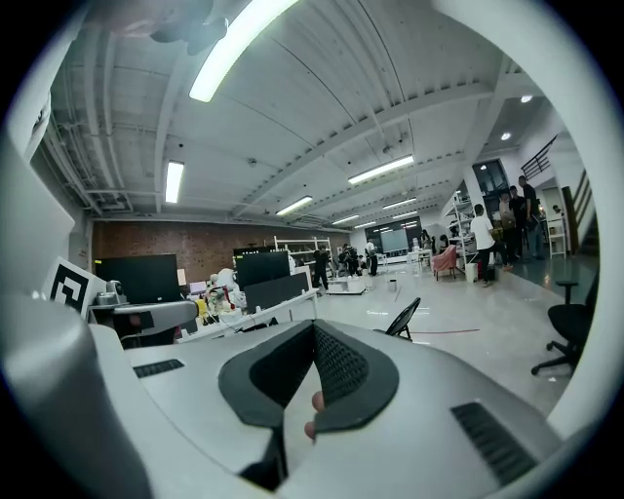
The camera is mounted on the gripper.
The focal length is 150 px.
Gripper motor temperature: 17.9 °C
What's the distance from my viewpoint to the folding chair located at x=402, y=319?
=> 0.72 m
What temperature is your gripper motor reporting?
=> My gripper motor is reporting 17.9 °C.
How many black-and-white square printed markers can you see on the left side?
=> One marker
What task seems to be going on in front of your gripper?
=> No clear task; fingertips show between the jaws
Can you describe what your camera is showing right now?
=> A fisheye view past grey and black gripper jaws shows a large workshop-like room with a white ceiling, a brick wall, monitors, chairs and several people standing in the background.
